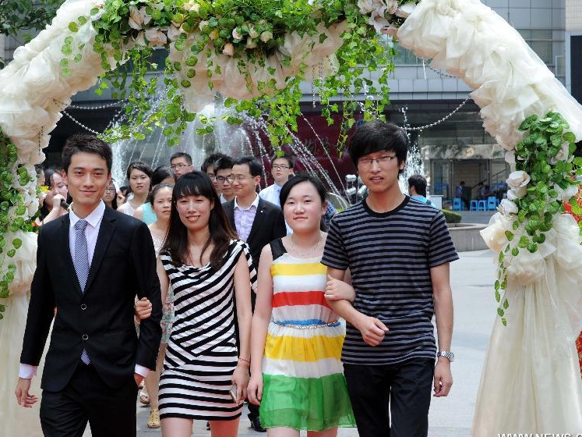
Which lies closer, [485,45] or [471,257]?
[485,45]

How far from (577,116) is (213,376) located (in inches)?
90.9

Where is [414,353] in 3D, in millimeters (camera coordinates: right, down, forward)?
(581, 631, 4090)

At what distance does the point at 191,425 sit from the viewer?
4.49 m

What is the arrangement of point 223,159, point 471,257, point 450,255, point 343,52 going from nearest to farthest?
point 450,255 → point 343,52 → point 223,159 → point 471,257

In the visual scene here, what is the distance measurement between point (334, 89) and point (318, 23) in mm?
882

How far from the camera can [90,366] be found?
4.14 meters

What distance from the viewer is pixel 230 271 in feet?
15.3

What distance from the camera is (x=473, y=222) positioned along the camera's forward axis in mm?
32990

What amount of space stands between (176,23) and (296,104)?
127 cm

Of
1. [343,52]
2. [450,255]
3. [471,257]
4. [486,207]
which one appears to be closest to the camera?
[450,255]

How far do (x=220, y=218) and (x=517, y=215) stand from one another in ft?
5.27

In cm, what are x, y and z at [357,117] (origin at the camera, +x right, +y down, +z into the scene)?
(237, -361, 3101)

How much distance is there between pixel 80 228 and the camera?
4.29 meters

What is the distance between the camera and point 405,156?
4.39 metres

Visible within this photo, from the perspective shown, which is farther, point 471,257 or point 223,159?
point 471,257

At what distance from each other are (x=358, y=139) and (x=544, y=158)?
3.12 feet

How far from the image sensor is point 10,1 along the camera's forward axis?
527 inches

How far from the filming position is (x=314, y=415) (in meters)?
4.38

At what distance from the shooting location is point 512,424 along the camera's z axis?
178 inches

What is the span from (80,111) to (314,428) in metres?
32.0

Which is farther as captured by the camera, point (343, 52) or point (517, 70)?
point (343, 52)

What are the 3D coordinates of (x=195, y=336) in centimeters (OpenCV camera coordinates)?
(-50, 62, 455)
